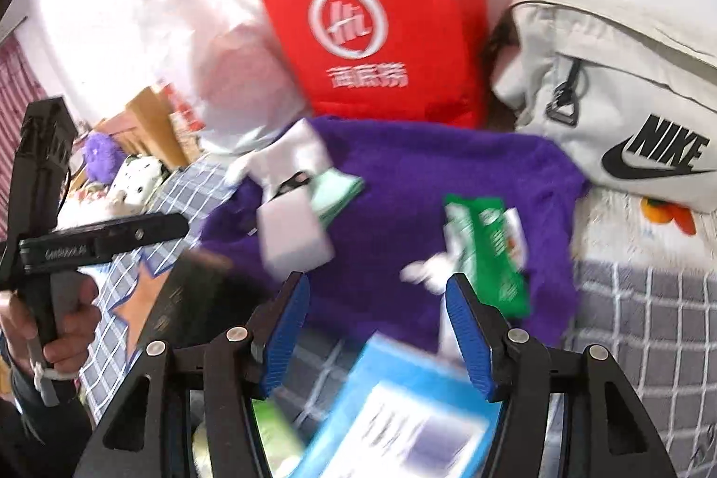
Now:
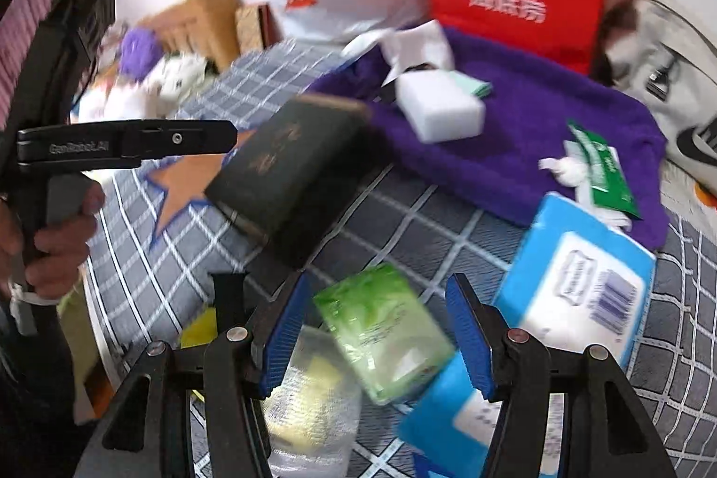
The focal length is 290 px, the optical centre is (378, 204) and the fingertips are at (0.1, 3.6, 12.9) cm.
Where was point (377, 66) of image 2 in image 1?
[254, 190]
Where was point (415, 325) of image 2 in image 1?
[280, 448]
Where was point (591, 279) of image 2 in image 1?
[403, 430]
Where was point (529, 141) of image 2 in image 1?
[399, 241]
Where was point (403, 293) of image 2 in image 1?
[273, 421]
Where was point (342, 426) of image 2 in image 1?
out of view
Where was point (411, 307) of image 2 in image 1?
[276, 434]
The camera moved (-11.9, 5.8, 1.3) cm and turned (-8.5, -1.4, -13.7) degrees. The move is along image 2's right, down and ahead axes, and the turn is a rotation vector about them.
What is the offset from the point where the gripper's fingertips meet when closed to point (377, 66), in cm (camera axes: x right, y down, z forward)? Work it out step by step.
Same point in image 1: (254, 190)
Lens distortion: too large to triangulate
Depth by eye ≈ 29.9 cm
Right of the camera ≈ 0.0 cm
Down from the camera ≈ -15.5 cm
Offset = (right, down, depth) - fingertips = (0.0, -15.5, 29.9) - (0.1, 3.6, 12.9) = (-0.1, -19.1, 17.0) cm
Is that point where the fingertips would close? no
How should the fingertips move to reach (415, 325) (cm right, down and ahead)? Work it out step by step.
Same point in image 1: (280, 448)
Lens distortion: too large to triangulate
Depth by eye ≈ 14.7 cm
Right of the camera ≈ 2.0 cm
Down from the camera ≈ 6.6 cm
Offset = (right, down, depth) - fingertips = (2.0, 6.6, 14.7) - (0.1, 3.6, 12.9) = (1.9, 3.0, 1.8) cm
Is that point where the fingertips would close? no
